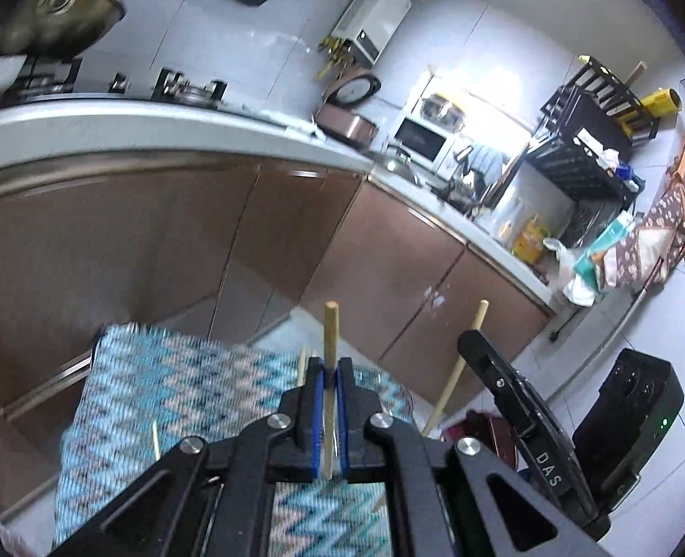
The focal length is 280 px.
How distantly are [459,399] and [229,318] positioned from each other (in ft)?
3.341

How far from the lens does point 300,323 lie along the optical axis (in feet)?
4.347

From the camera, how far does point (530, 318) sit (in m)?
0.908

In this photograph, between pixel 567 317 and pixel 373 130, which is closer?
pixel 567 317

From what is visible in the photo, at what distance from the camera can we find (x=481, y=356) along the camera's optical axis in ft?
0.497

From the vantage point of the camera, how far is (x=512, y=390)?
0.130 m

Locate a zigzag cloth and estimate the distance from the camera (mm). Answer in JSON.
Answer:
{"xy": [187, 396], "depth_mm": 345}

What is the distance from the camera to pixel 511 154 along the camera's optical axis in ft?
4.194

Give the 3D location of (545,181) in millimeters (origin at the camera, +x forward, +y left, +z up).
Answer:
(1176, -1095, 531)

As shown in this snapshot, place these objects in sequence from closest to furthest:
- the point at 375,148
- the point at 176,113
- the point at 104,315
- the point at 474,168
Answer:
the point at 176,113
the point at 104,315
the point at 474,168
the point at 375,148

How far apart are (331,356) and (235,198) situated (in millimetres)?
451

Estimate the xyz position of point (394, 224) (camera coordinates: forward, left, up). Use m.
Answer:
(1.026, -0.194, 0.199)

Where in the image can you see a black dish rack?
(579, 165)

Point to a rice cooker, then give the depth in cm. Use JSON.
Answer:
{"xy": [349, 118], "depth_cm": 123.0}

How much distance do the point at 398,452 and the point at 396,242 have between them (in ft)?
3.312

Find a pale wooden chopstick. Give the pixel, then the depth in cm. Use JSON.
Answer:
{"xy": [330, 331], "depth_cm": 11.3}

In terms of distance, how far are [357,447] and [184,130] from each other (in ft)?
1.243

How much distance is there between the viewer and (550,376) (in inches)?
28.17

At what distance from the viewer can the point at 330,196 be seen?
856 millimetres

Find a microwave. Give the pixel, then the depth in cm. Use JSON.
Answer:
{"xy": [420, 139], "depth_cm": 135.3}

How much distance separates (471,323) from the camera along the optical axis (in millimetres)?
1010

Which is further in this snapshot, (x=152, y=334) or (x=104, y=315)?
(x=152, y=334)
